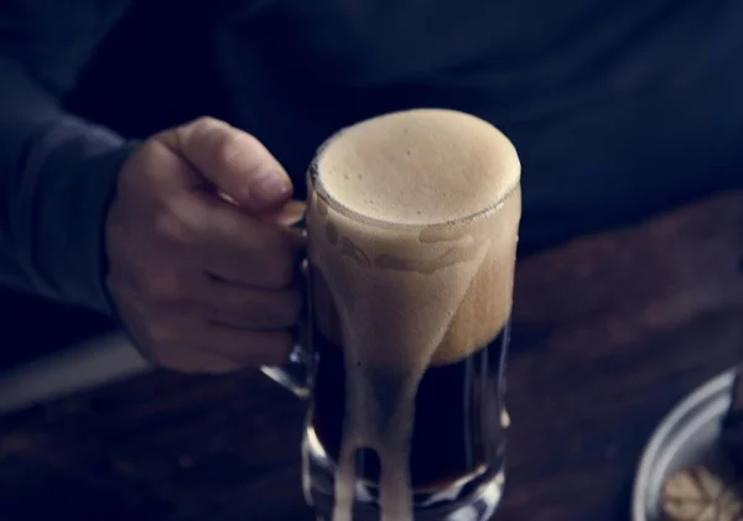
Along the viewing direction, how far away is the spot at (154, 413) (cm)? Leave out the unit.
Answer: 70.2
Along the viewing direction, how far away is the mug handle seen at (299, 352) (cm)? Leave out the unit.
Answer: 65.3
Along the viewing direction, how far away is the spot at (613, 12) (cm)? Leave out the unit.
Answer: 85.3
